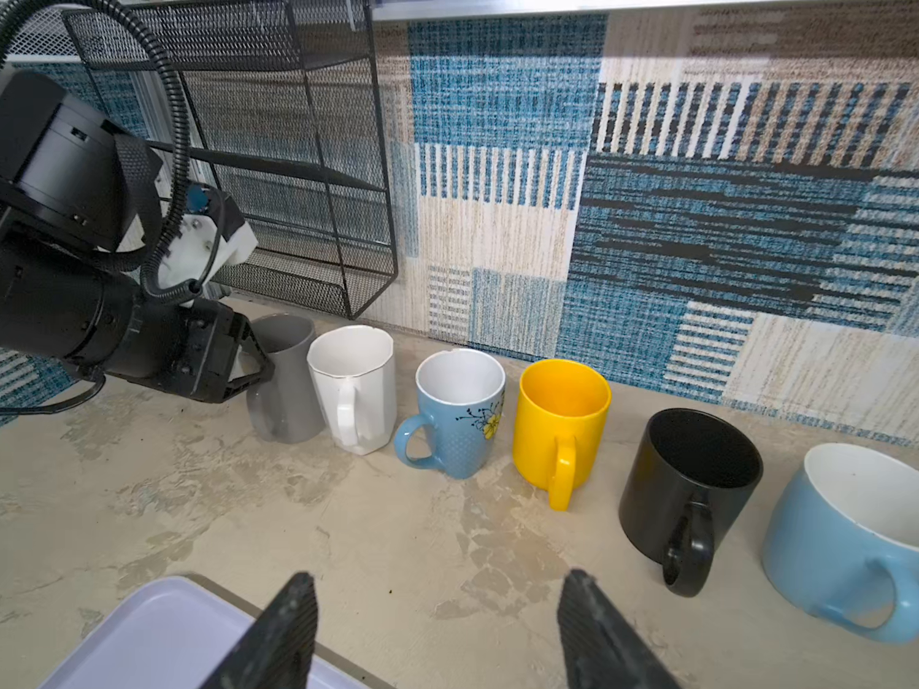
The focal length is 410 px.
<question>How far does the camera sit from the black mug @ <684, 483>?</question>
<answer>About 30.1 centimetres.</answer>
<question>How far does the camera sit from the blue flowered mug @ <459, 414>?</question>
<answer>About 36.0 centimetres.</answer>
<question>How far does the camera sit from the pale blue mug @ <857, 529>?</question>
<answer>About 25.8 centimetres.</answer>
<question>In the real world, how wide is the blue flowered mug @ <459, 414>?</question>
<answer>About 7.7 centimetres.</answer>
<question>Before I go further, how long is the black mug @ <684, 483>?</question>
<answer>About 12.4 centimetres.</answer>
